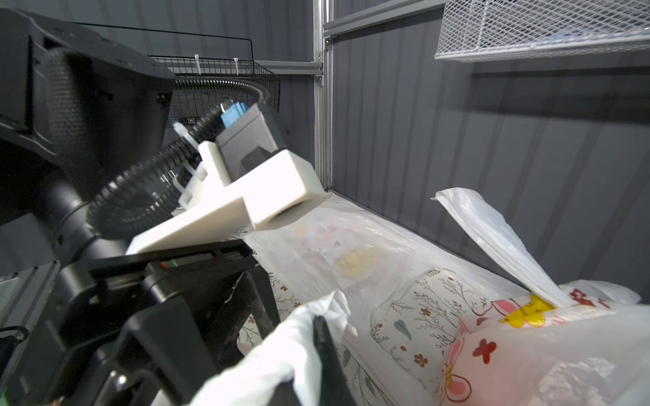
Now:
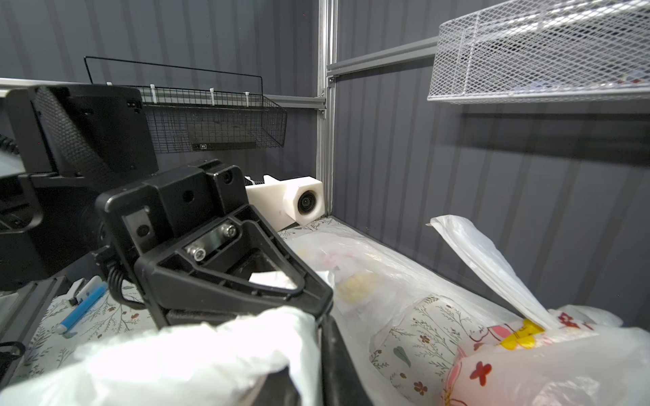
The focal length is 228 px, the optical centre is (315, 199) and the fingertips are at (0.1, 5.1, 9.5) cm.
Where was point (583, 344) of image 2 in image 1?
[598, 323]
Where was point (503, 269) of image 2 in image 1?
[513, 244]
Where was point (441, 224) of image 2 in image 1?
[447, 198]
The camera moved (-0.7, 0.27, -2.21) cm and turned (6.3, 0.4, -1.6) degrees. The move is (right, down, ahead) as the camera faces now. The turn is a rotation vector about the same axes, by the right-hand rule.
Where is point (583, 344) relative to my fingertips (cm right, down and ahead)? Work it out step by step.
Match in image 1: (598, 323)
Lens distortion: small
Corrected for the turn = (598, 323) rotated by (-6.3, -0.4, 1.6) degrees = (610, 365)
Disparity in x = 610 - 583 = 27 px
Pixels from centre = 610 - 315 = 295 px
Depth = (focal length * move right - pixels from centre * move ahead) / disparity = (228 * (-0.7) - 295 * (-2.21)) / 27 = (-159.6 - (-651.95)) / 27 = 492.35 / 27 = 18.2 cm
Right of the camera: about 21.5 cm
Down from the camera: about 10.8 cm
Offset = (right, down, depth) - fingertips = (21.5, 10.8, 18.2) - (0.1, 5.1, 9.5) = (21.4, 5.7, 8.7) cm
Between the fingers? no
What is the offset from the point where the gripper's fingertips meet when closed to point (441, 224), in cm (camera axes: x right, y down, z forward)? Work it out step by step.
Match in image 1: (447, 198)
Lens distortion: small
Corrected for the turn = (447, 198) rotated by (-6.3, -0.4, 1.6) degrees = (445, 227)
Disparity in x = 445 - 441 = 4 px, too small to triangulate
Estimated depth: about 28.0 cm
Right of the camera: about 15.6 cm
Down from the camera: about 2.9 cm
Offset = (right, down, depth) - fingertips = (15.6, 2.9, 28.0) - (0.1, 5.1, 9.5) = (15.5, -2.2, 18.5) cm
Between the fingers? no
